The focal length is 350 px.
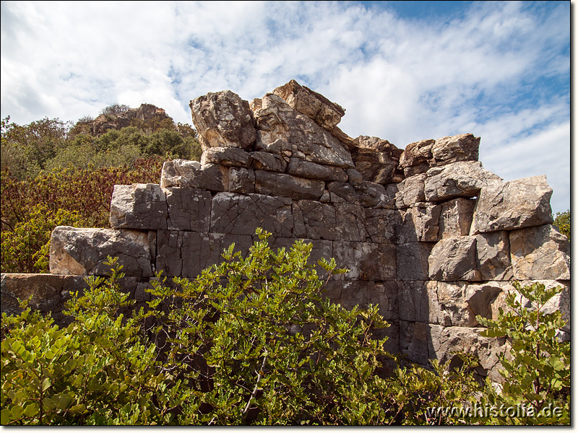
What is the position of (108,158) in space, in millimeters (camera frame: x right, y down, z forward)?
(-7284, -2341, 14188)

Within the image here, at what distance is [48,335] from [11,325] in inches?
83.0

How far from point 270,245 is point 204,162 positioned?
5.13 feet

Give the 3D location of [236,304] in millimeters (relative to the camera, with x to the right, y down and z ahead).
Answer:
(-487, 817, 3279)

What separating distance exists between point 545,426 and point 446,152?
14.5 feet

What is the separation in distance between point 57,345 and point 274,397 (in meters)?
1.72

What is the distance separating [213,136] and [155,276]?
2.26 meters

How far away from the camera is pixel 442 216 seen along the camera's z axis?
19.0 feet

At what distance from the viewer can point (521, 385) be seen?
2.60 meters

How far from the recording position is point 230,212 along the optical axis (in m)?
5.13

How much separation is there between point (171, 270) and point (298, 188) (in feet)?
7.52

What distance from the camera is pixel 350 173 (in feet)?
20.4

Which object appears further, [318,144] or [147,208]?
[318,144]

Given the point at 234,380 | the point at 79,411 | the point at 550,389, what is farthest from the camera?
the point at 234,380

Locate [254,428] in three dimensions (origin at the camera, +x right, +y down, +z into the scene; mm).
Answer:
(-264, 1633, 2715)

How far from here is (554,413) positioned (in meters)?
2.52

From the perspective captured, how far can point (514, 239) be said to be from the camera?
4848 millimetres

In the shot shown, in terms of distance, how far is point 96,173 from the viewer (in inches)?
371

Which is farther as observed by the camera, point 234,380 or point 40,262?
point 40,262

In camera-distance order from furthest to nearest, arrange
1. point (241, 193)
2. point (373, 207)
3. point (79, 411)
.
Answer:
1. point (373, 207)
2. point (241, 193)
3. point (79, 411)

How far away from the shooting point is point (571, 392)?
2.74 metres

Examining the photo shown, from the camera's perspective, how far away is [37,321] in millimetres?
3340
